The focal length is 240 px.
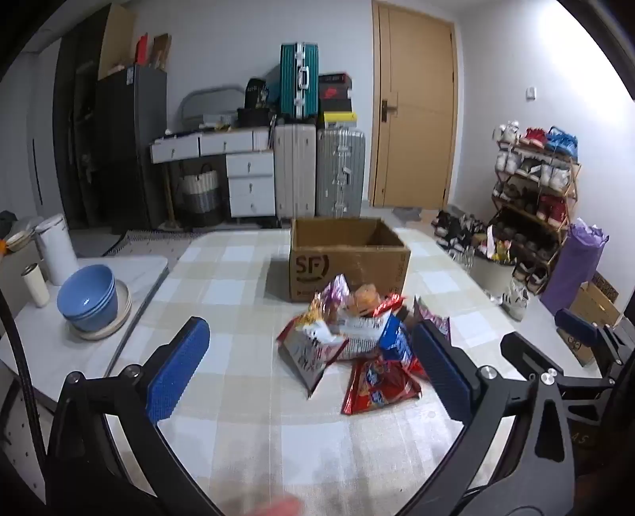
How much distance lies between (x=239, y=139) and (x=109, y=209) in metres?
1.73

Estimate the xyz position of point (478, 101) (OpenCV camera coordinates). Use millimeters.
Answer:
(1991, -1800, 1987)

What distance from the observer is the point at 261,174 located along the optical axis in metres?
1.98

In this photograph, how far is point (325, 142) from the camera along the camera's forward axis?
1.90 m

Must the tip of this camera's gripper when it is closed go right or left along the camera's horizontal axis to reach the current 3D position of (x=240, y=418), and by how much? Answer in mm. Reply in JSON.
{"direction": "left", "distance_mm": 98}

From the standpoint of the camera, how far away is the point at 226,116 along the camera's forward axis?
2.11 m

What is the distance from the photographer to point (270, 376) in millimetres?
334

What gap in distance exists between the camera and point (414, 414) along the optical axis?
27.0cm

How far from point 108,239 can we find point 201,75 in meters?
2.15

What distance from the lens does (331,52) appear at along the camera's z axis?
195.8 centimetres

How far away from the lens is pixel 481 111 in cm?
199.7

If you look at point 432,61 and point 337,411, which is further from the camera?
point 432,61

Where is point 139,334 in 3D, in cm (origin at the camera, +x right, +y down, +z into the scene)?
(-34.7, 16.6, 37.2)

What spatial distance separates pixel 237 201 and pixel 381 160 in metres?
1.59

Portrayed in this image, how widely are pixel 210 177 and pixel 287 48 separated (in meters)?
1.40

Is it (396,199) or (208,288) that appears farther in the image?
(396,199)

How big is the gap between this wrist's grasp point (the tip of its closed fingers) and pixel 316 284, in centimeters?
36.7

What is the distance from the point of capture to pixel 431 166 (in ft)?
8.37

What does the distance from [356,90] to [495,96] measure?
1.62 metres

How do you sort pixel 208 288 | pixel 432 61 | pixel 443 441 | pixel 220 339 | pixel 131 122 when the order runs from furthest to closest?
pixel 432 61 > pixel 131 122 > pixel 208 288 > pixel 220 339 > pixel 443 441

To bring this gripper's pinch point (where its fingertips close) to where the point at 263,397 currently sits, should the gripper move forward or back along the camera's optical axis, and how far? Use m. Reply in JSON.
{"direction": "forward", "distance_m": 0.168}

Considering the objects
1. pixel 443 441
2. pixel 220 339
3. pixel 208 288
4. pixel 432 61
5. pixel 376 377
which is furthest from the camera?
pixel 432 61

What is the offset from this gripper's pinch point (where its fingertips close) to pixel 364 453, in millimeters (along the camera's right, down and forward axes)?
(66, 220, 92)

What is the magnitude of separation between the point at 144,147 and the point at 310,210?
1751mm

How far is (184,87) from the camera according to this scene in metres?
2.00

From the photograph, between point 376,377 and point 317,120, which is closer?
point 376,377

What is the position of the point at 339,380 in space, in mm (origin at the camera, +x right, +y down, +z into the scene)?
(41, 198, 333)
